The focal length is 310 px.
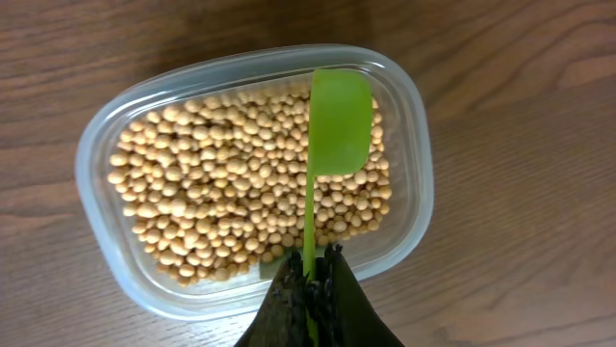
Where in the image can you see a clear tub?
(415, 193)

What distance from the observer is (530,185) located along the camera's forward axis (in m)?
0.254

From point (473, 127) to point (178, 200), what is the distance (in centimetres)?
21.2

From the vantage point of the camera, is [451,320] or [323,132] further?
[451,320]

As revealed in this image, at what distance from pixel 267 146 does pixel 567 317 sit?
0.334 meters

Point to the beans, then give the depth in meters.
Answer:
[213, 193], 0.158 meters

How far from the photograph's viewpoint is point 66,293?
21.3cm

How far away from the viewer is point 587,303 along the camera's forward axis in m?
0.293

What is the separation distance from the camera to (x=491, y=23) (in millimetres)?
220

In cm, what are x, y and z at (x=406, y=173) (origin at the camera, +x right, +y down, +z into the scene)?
(5.4, 0.1, 16.5)

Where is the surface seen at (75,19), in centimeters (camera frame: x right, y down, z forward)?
(-13.4, -8.9, 18.0)

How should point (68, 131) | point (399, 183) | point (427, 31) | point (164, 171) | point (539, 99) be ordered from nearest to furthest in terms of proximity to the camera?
point (164, 171), point (399, 183), point (68, 131), point (427, 31), point (539, 99)

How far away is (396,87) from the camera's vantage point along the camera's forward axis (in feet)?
0.488

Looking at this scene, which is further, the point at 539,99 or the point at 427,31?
the point at 539,99

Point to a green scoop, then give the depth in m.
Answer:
(339,121), 0.117 m

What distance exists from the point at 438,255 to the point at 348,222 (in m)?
0.118

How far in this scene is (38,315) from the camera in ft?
0.700

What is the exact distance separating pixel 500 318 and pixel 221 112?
0.299 m

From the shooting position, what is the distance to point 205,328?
0.236 m

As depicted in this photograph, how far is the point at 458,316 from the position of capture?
27.1cm
